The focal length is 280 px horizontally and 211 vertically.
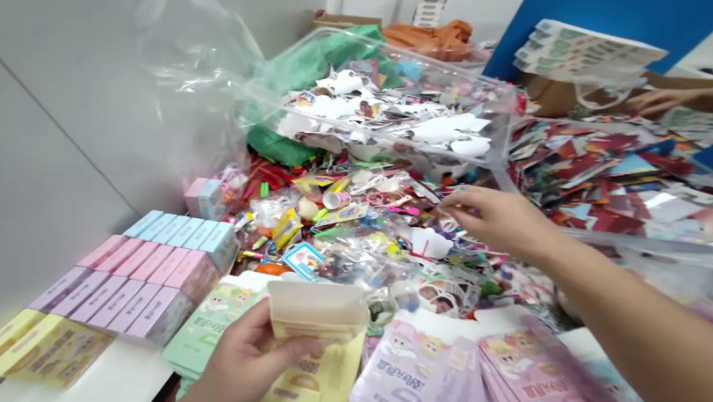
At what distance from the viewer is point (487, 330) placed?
342mm

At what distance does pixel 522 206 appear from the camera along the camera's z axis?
11.69 inches

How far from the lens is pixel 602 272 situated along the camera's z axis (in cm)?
26.0

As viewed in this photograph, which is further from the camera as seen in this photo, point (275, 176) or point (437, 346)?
point (275, 176)

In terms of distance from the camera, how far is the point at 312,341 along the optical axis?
20.8 cm

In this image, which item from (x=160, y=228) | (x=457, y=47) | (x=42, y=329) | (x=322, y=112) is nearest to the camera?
(x=42, y=329)

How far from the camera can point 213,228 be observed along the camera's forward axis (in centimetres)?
35.9

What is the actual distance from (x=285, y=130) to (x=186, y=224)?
0.321 metres

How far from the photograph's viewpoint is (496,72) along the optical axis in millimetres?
1114

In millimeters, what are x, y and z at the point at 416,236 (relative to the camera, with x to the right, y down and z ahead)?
(89, 74, 452)

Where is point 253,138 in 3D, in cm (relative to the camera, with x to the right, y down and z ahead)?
(-24.9, -19.9, 63.5)

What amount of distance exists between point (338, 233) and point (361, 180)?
153mm

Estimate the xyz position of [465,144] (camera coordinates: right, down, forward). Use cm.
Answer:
(17.3, -12.3, 50.3)

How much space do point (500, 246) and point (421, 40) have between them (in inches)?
61.54

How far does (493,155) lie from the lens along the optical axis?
19.35 inches

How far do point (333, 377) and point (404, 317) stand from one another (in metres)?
0.114

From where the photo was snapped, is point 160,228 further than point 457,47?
No

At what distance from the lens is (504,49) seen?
1064 mm

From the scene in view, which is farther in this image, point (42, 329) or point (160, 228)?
point (160, 228)

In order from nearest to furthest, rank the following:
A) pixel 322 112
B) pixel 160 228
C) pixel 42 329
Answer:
pixel 42 329
pixel 160 228
pixel 322 112

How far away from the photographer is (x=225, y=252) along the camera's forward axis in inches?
14.64

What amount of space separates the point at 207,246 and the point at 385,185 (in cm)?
29.9

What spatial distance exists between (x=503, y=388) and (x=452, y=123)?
496mm
